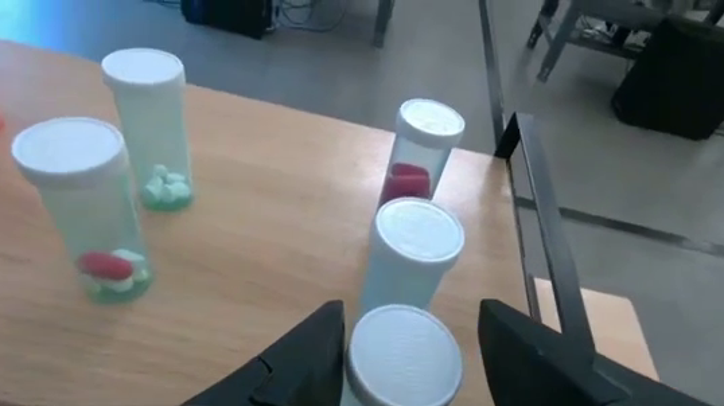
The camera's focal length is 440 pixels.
### you're the gripper. is the pale bluish bottle at (403, 362) less than 40 millimeters from your fingertips?
yes

